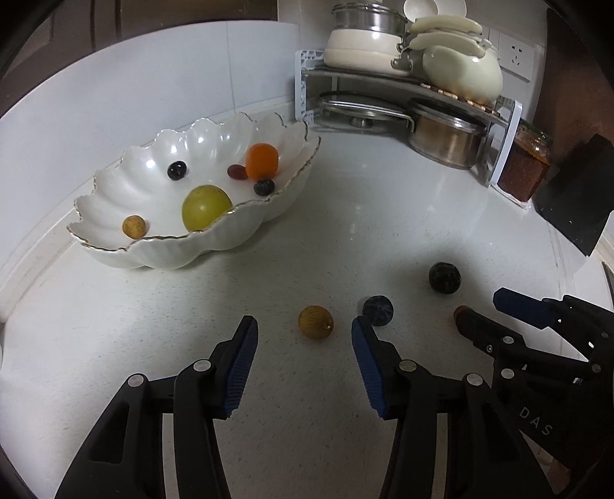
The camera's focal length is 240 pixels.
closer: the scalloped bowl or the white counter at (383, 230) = The scalloped bowl.
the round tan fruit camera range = 15 centimeters.
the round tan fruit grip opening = 2 centimeters.
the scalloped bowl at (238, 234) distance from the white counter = 14 centimeters.
